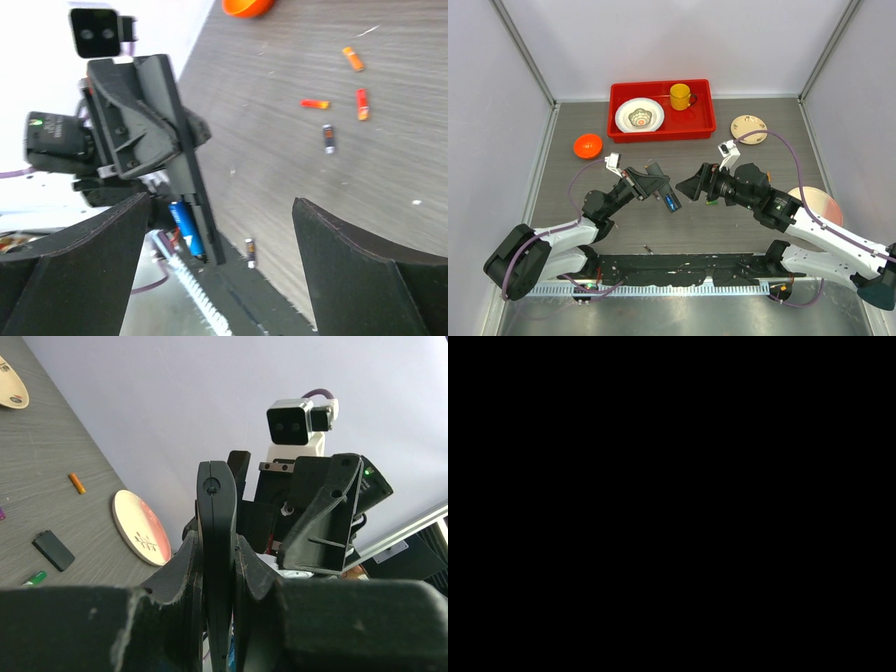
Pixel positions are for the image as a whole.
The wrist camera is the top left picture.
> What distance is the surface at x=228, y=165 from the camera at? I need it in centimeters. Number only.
49.9
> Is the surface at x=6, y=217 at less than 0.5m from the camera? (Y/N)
Y
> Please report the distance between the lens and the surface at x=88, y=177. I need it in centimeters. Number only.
32.2
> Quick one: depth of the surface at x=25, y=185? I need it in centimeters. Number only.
33.5
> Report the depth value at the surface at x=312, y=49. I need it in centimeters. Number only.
42.8
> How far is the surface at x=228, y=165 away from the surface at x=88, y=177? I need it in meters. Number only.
0.244
